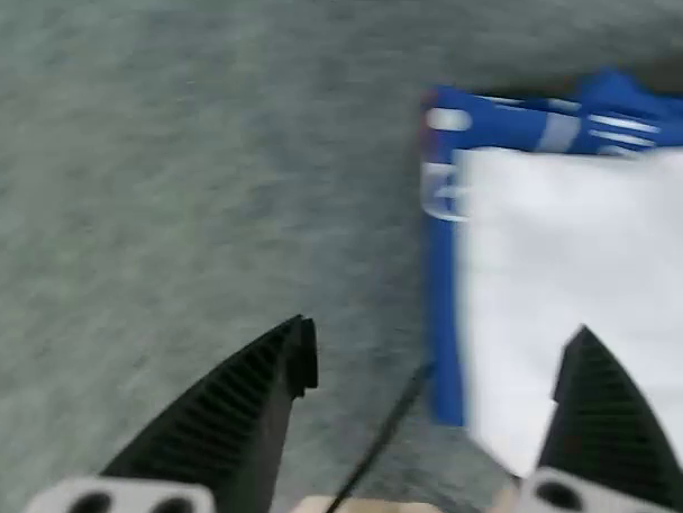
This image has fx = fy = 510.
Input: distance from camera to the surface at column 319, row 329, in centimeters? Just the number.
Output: 28.9
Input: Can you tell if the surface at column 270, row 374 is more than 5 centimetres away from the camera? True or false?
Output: true
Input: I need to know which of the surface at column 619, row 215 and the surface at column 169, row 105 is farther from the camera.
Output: surface at column 169, row 105
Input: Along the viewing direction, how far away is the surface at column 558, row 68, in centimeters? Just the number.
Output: 26.7
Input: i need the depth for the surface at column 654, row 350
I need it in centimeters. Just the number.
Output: 25.1
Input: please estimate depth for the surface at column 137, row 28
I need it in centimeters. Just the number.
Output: 28.5
